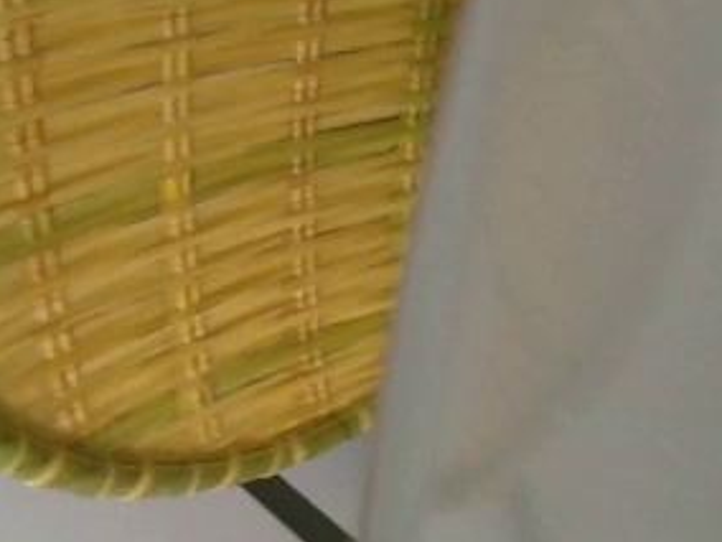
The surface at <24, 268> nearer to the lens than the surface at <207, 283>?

yes

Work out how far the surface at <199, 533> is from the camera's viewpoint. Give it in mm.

Around 511 millimetres.

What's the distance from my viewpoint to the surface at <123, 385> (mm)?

About 181 millimetres.

